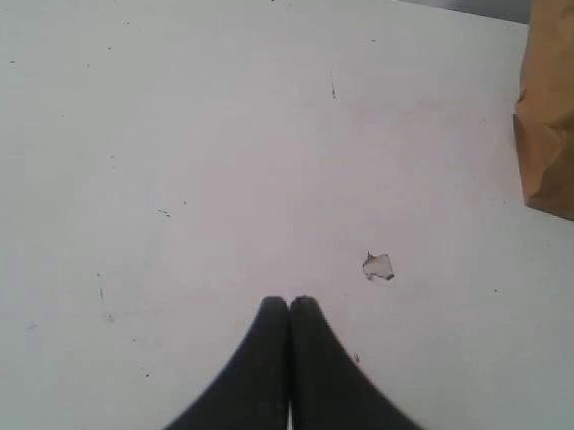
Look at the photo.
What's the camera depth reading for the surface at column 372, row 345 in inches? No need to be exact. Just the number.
11

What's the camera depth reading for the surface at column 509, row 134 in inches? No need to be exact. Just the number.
18

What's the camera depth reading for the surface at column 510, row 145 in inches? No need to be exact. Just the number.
18

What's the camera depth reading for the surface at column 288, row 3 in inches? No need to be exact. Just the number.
24

